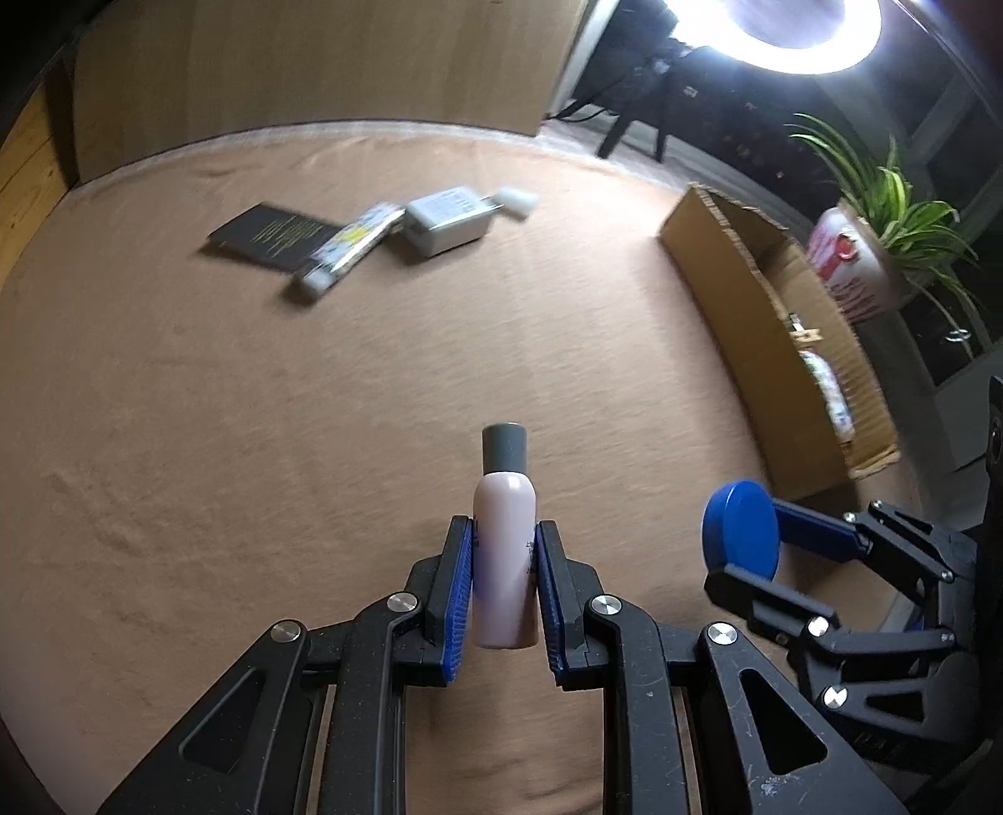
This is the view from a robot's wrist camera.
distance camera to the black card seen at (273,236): 0.18 m
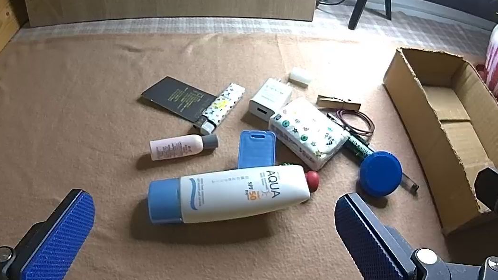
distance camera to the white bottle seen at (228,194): 0.24 m
